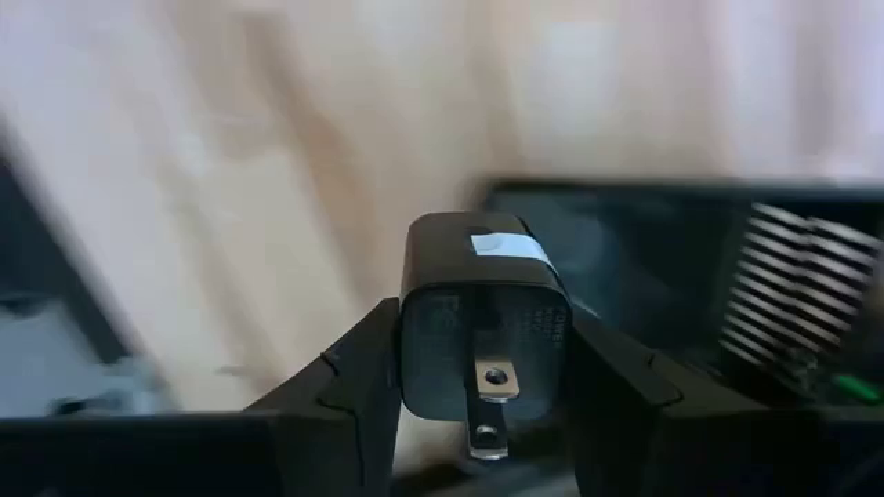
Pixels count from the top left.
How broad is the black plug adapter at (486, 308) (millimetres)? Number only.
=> 32
